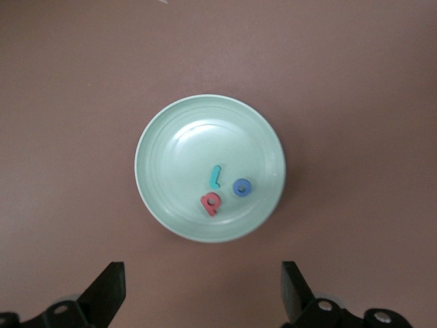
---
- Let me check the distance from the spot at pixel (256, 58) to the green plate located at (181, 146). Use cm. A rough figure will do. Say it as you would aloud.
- fifteen centimetres
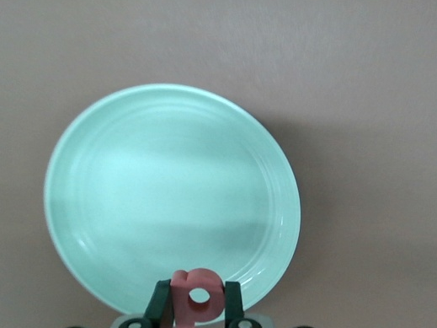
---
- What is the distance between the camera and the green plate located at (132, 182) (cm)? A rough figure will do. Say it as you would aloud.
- twenty-seven centimetres
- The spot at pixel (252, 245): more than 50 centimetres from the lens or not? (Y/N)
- N
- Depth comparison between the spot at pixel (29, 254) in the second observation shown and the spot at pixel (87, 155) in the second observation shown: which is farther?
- the spot at pixel (29, 254) in the second observation shown
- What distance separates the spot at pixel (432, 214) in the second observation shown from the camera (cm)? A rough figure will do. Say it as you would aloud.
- twenty-six centimetres
